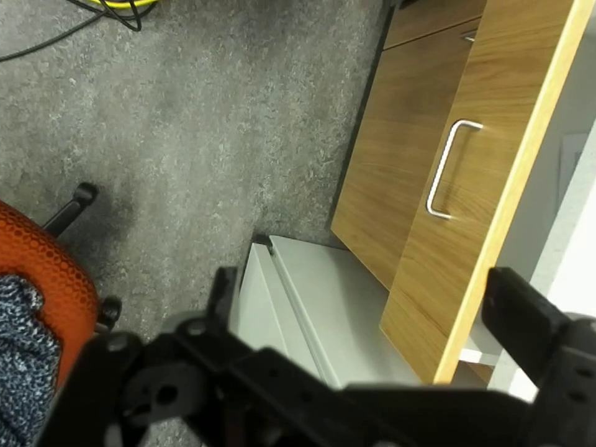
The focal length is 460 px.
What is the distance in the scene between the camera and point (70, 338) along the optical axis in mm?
770

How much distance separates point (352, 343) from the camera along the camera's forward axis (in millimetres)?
757

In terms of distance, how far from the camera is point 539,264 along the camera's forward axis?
45.5 cm

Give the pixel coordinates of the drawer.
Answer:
(485, 180)

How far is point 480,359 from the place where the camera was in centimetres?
49.2

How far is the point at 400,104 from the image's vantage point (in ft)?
2.926

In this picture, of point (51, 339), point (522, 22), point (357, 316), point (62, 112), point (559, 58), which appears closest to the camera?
point (559, 58)

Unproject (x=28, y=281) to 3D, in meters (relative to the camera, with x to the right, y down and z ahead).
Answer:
(-0.436, 0.094, 0.713)

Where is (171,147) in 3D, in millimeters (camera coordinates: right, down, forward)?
(-330, -198, 1169)

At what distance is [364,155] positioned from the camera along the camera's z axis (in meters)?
1.024

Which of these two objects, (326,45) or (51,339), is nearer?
(51,339)

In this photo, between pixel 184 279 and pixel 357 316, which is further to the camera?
pixel 184 279

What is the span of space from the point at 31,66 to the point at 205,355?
4.087 ft

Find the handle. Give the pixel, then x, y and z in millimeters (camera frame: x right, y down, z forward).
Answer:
(442, 164), at (154, -63, 498)

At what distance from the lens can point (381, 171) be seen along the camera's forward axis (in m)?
0.915

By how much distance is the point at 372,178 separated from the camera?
0.953 m

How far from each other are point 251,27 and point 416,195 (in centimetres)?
64.9

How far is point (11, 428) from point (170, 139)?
28.57 inches

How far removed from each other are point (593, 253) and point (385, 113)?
1.978 feet
